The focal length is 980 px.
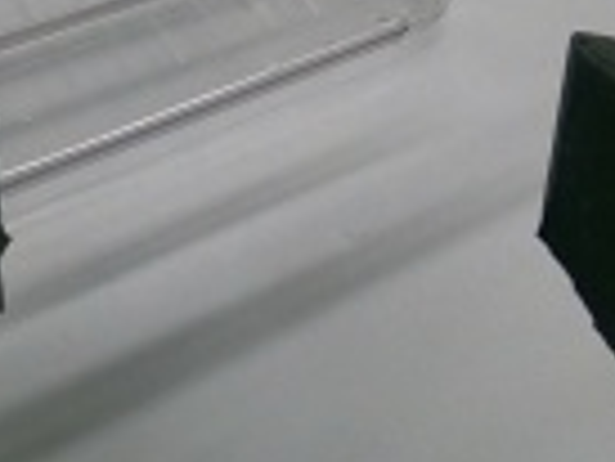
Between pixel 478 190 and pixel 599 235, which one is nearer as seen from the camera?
pixel 599 235

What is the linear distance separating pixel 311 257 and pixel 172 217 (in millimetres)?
24

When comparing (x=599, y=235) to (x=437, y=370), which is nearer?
(x=599, y=235)

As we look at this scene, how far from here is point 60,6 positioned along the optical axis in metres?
0.18

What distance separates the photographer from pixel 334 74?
18.8 cm

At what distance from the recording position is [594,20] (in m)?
0.21

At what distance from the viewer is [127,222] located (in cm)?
16.0

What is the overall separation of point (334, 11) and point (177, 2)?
0.105 feet

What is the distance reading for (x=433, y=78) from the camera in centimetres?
19.4

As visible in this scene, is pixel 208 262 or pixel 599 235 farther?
pixel 208 262

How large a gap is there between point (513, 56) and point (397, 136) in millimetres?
37

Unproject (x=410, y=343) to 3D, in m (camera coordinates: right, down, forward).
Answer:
(0.016, 0.018, 0.162)

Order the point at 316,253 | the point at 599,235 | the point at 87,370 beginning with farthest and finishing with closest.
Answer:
the point at 316,253, the point at 87,370, the point at 599,235

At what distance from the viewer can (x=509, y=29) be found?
0.678ft

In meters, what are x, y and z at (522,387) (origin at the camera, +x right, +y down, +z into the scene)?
(0.034, 0.025, 0.163)

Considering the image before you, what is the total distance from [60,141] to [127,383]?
0.04 meters

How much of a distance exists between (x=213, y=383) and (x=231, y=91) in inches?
2.23

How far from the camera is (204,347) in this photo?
152 mm

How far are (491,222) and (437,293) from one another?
0.065 feet

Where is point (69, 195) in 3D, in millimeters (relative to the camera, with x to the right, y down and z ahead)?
(-40, -6, 160)

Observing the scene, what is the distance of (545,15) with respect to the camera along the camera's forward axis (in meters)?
0.21

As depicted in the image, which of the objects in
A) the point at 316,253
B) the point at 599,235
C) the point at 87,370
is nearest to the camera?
the point at 599,235

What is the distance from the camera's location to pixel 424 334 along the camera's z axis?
164 mm
